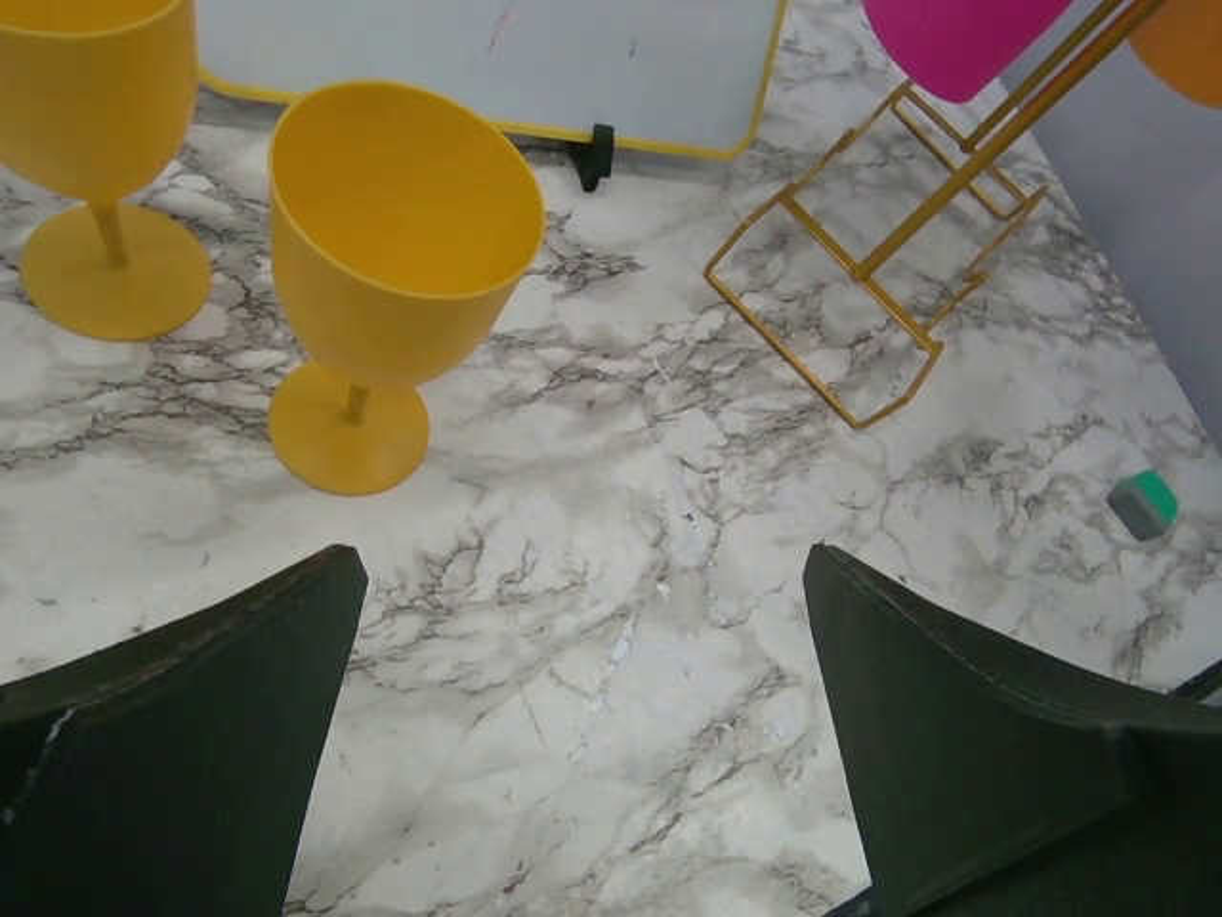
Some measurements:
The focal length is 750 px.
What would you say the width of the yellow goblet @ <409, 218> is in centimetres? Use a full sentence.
The span of the yellow goblet @ <409, 218> from edge to edge is 7.4 cm.
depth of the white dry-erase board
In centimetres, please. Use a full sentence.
The white dry-erase board appears at a camera distance of 47.1 cm.
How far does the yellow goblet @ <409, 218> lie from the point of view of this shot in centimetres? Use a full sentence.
In this image, the depth of the yellow goblet @ <409, 218> is roughly 27.8 cm.
